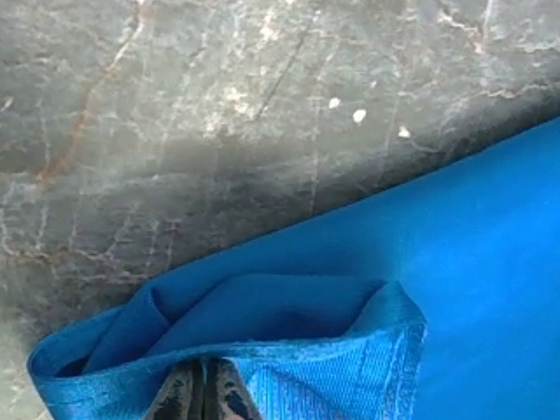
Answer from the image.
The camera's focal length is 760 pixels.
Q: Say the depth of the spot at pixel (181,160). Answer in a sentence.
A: Seen from the camera, the spot at pixel (181,160) lies at a depth of 0.134 m.
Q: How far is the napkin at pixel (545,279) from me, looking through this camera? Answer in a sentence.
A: The depth of the napkin at pixel (545,279) is 0.201 m.
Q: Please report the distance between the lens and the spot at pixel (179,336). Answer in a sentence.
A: The camera is separated from the spot at pixel (179,336) by 0.140 m.
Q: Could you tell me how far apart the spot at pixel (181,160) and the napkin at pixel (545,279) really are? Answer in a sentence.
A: As the crow flies, the spot at pixel (181,160) to the napkin at pixel (545,279) is 0.112 m.
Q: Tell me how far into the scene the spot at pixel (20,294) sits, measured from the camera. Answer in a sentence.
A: The camera sees the spot at pixel (20,294) at a depth of 0.130 m.
